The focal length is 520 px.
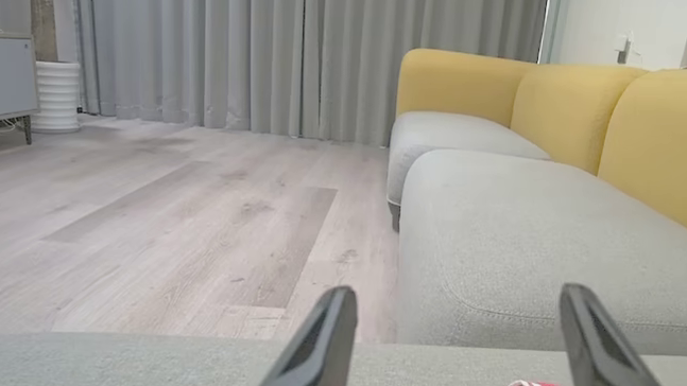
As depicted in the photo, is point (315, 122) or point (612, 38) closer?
point (612, 38)

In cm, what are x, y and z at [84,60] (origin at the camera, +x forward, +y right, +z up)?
(362.2, -153.8, 78.3)

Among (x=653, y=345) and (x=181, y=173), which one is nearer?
(x=653, y=345)

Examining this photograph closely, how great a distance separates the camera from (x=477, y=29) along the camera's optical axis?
134.49 inches

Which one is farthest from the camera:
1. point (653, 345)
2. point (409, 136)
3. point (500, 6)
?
point (500, 6)

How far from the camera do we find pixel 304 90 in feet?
11.74

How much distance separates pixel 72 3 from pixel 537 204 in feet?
11.35

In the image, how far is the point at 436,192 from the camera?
3.441 feet

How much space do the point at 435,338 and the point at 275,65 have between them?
315.0 cm

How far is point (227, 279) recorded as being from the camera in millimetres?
1399

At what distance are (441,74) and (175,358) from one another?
2534 millimetres

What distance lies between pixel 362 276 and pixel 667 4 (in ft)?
4.91

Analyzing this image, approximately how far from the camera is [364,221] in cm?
194.3

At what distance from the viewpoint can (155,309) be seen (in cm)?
122.2

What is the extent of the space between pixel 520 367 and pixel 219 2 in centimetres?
348.8

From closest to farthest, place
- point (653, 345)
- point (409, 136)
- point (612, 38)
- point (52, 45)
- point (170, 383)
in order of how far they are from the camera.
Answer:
point (170, 383) → point (653, 345) → point (409, 136) → point (612, 38) → point (52, 45)

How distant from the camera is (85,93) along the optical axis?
3.66 meters

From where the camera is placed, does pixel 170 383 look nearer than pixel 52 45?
Yes

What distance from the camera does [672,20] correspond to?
173.5 centimetres

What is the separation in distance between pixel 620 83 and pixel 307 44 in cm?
232.1

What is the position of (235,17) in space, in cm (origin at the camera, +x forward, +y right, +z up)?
(351.5, -63.2, 105.7)

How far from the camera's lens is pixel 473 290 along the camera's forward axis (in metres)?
0.61

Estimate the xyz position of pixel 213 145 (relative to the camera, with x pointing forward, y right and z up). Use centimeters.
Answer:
(309.7, -68.6, 24.5)
